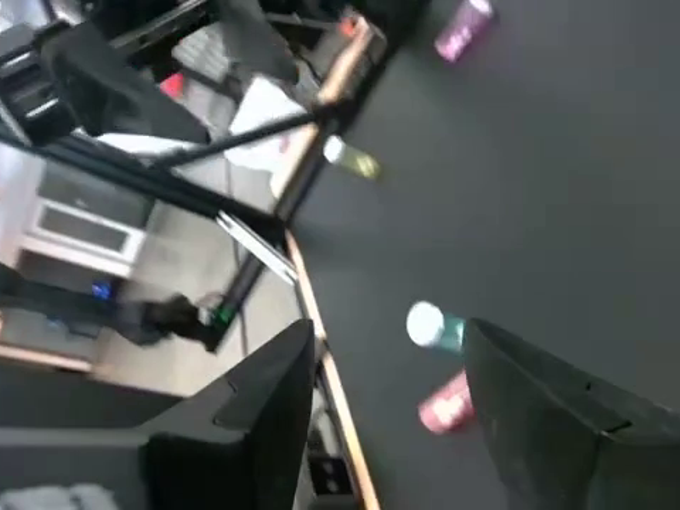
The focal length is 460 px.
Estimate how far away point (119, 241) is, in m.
5.099
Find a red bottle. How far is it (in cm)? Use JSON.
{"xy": [446, 410], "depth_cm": 33.0}
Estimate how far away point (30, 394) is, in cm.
196.8
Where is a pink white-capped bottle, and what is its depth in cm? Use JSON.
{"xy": [465, 34], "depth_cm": 47.6}
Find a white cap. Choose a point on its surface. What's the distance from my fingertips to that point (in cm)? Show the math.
Where the fingertips would meet: pixel (387, 336), depth: about 10.9 cm
White cap: pixel (424, 316), depth: about 31.6 cm
Forward = object depth - fingertip depth = 31.6 - 10.9 = 20.7 cm
Right of the fingertips: about 4.5 cm
Down from the fingertips: about 2.2 cm
Distance = sqrt(forward^2 + right^2 + down^2) = sqrt(20.7^2 + 4.5^2 + 2.2^2) = 21.3 cm
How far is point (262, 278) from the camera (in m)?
0.771
